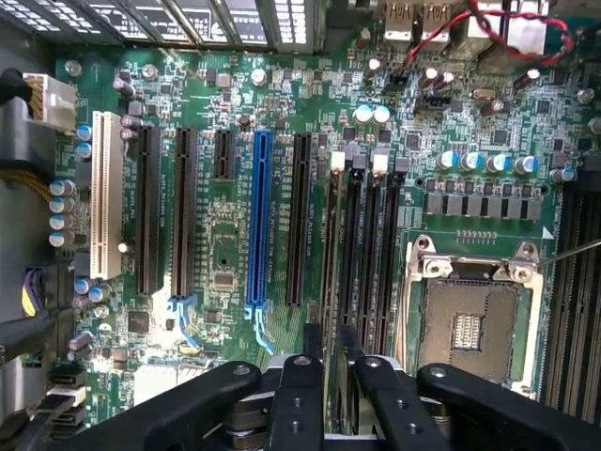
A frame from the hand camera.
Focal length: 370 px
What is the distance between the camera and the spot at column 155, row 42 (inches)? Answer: Roughly 7.5in.
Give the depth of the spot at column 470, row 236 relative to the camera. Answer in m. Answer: Roughly 0.197m.
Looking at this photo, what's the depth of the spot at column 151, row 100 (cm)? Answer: Roughly 19.5cm.
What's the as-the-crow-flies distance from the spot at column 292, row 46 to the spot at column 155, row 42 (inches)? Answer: Roughly 2.8in.
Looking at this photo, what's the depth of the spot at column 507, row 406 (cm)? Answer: Roughly 8.7cm.
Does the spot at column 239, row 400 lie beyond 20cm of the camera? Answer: No.
